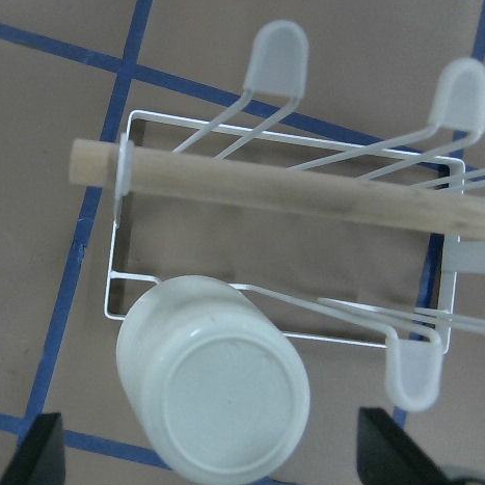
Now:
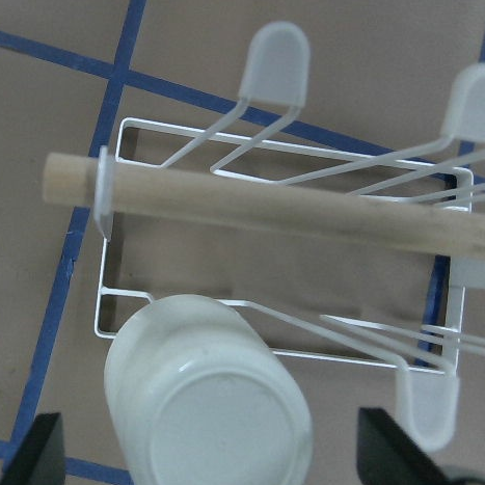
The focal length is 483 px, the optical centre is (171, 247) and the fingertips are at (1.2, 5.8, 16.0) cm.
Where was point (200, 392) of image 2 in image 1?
[209, 356]
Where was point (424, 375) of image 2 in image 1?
[413, 343]
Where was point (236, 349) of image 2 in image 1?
[240, 318]
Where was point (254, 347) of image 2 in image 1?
[257, 316]
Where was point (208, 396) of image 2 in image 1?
[215, 359]
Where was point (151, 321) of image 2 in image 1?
[160, 297]
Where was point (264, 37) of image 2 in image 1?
[266, 34]
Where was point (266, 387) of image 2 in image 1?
[268, 351]
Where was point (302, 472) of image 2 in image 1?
[300, 428]
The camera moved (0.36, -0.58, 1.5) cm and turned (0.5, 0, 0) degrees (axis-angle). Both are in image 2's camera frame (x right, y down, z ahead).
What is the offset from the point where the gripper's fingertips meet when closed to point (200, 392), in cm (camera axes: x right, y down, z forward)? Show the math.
Match in image 1: (209, 356)
Lens distortion: small
With the camera's turn undone = (209, 356) rotated by (-0.5, 0, 0) degrees = (209, 360)
Shift in y = 360 − 392 = -32 px
Pixels from centre = 360 − 247 = 113 px
Depth = (focal length × move down − pixels from centre × move ahead) ÷ shift = (483 × (-0.58) − 113 × 1.5) ÷ (-32) = (-280.14 − 169.5) ÷ (-32) = -449.64 ÷ (-32) = 14.1 cm
Right of the camera = (x − centre x) × depth ÷ focal length = (200 − 171) × 14.1 ÷ 483 = 0.8 cm
Down from the camera = (y − centre y) × depth ÷ focal length = (392 − 247) × 14.1 ÷ 483 = 4.2 cm
Offset = (right, down, depth) − fingertips = (0.8, 4.2, 14.1) − (1.2, 5.8, 16.0) = (-0.4, -1.6, -1.9) cm
Between the fingers? maybe
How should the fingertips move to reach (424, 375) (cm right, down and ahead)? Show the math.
Match in image 1: (413, 343)
Lens distortion: small
With the camera's turn undone = (413, 343) rotated by (-0.5, 0, 0) degrees = (413, 347)
Shift in y = 347 − 375 = -28 px
Pixels from centre = 347 − 247 = 100 px
Depth = (focal length × move down − pixels from centre × move ahead) ÷ shift = (483 × (-0.58) − 100 × 1.5) ÷ (-28) = (-280.14 − 150) ÷ (-28) = -430.14 ÷ (-28) = 15.4 cm
Right of the camera = (x − centre x) × depth ÷ focal length = (424 − 171) × 15.4 ÷ 483 = 8.1 cm
Down from the camera = (y − centre y) × depth ÷ focal length = (375 − 247) × 15.4 ÷ 483 = 4.1 cm
Offset = (right, down, depth) − fingertips = (8.1, 4.1, 15.4) − (1.2, 5.8, 16.0) = (6.9, -1.7, -0.6) cm
Between the fingers? no
